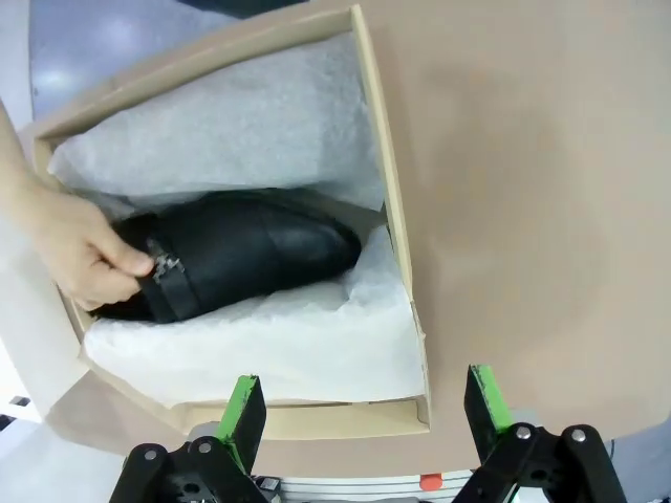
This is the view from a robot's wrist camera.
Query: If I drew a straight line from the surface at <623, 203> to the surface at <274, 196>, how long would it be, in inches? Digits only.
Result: 14.3
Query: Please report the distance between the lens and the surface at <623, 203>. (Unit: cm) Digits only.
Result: 32.2
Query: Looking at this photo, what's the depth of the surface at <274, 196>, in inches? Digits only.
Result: 12.5
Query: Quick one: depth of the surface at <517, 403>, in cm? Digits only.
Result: 41.8
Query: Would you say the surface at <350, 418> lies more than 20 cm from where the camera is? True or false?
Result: True
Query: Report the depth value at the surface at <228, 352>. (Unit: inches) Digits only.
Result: 12.6
